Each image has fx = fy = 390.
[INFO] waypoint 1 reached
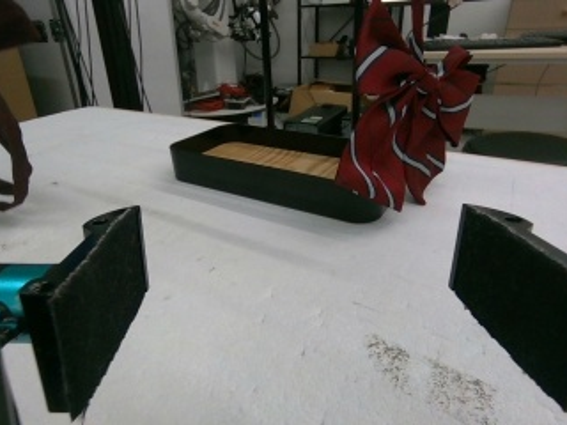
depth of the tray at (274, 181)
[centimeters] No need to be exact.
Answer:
Maybe 29cm.
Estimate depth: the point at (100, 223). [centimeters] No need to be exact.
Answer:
Roughly 8cm from the viewpoint.
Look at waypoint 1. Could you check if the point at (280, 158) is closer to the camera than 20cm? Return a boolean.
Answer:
False
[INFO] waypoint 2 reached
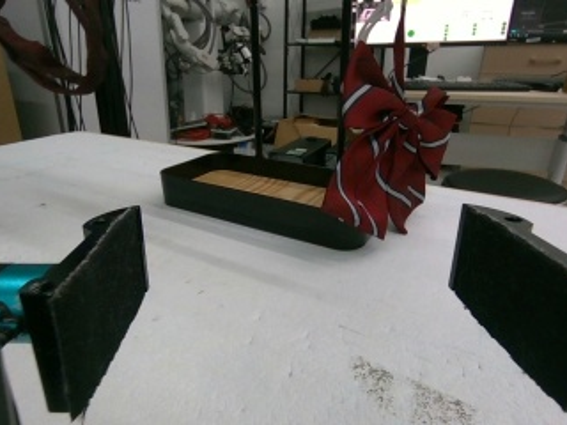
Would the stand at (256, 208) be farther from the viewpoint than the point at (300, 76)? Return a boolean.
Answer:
False
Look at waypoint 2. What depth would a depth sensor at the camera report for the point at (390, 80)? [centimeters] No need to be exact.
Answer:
Maybe 27cm.
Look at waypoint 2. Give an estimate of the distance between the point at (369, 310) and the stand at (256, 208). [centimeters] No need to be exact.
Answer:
Just about 13cm.
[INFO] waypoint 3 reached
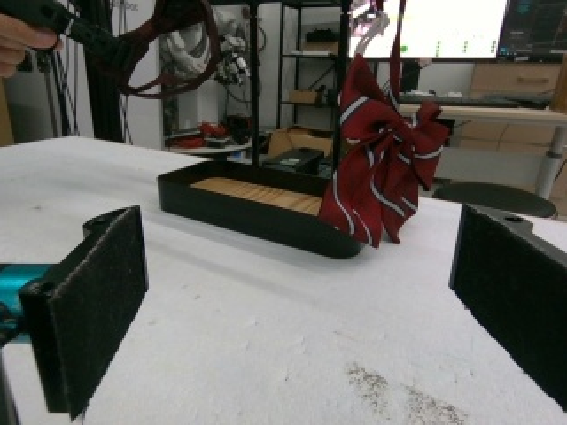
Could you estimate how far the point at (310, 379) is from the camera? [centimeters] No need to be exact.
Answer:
It's roughly 17cm from the lens.
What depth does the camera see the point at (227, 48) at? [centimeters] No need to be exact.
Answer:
Roughly 289cm from the viewpoint.
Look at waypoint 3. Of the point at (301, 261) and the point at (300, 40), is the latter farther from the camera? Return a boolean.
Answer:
True
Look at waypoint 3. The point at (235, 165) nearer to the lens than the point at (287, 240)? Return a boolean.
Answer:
False
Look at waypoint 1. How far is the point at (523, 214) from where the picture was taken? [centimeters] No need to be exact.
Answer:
Roughly 28cm.
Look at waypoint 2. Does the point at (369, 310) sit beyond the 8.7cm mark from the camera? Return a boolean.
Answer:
True
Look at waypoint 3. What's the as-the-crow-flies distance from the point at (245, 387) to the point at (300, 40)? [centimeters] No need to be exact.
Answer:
About 334cm apart.
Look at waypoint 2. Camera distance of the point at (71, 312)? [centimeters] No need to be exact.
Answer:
6cm or so.
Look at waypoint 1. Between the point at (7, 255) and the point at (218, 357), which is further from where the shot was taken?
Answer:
That's the point at (7, 255).
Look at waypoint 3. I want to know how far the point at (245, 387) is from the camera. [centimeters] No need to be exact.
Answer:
Its depth is about 17cm.
